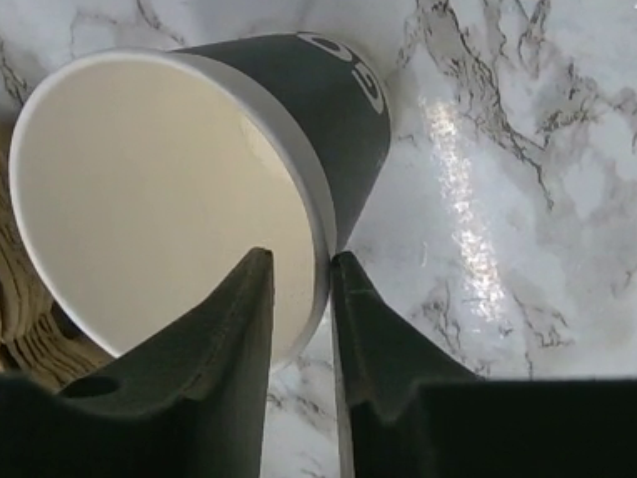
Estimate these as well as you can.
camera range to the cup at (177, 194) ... 19.3 centimeters
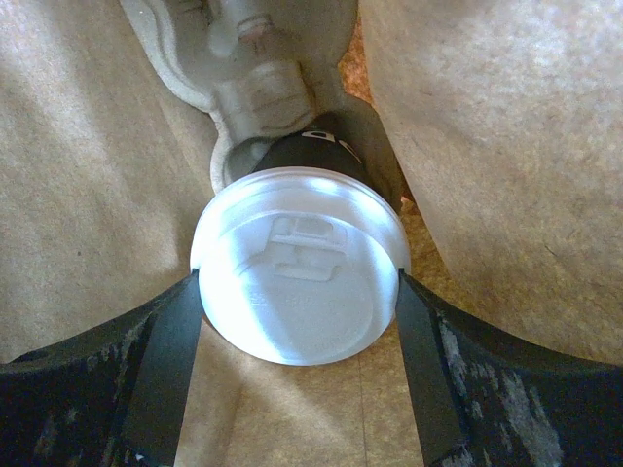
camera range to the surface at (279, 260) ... 13.7 centimeters
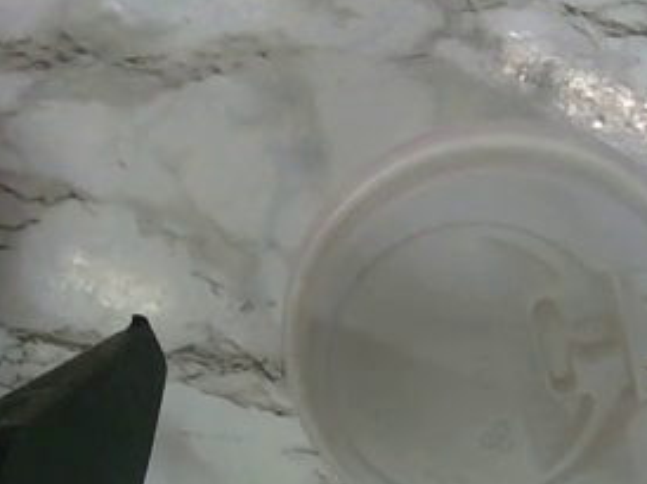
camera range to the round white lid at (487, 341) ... 17.9 centimeters
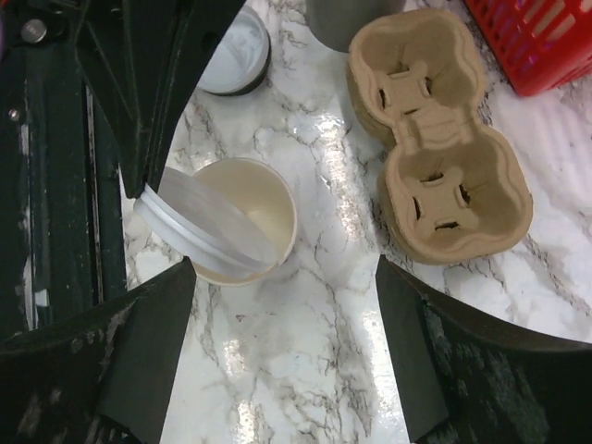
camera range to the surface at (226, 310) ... 34.5 centimeters
